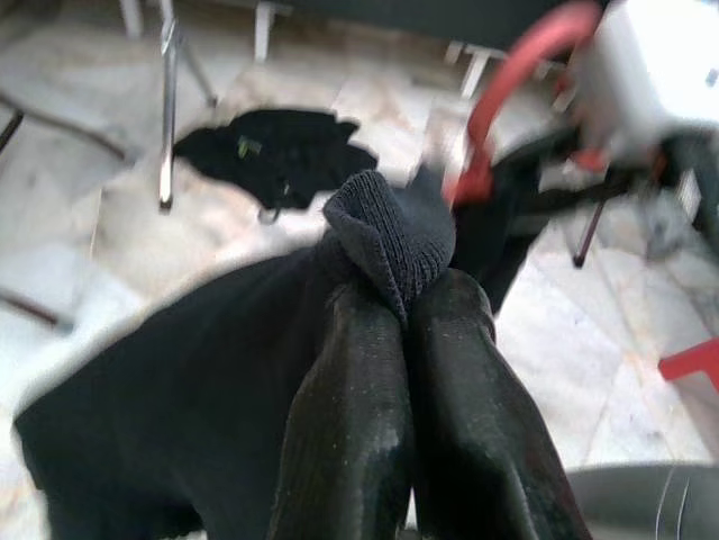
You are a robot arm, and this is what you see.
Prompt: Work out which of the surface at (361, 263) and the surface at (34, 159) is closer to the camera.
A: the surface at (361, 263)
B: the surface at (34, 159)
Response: A

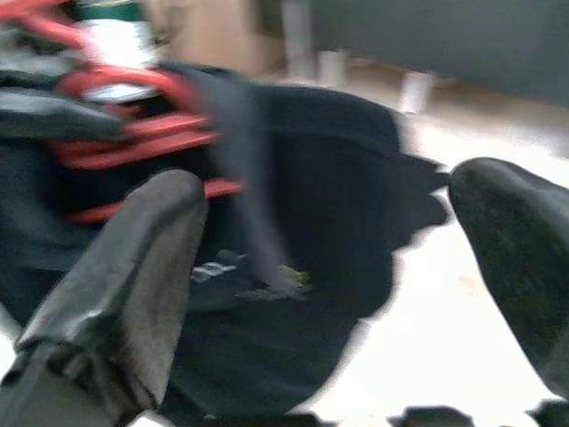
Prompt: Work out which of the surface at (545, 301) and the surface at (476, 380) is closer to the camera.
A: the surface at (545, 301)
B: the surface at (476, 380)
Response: A

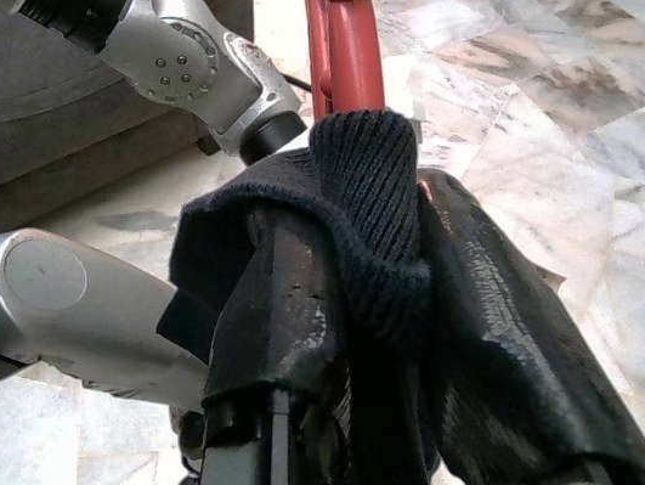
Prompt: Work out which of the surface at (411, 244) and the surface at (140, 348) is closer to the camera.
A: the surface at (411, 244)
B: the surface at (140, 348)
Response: A

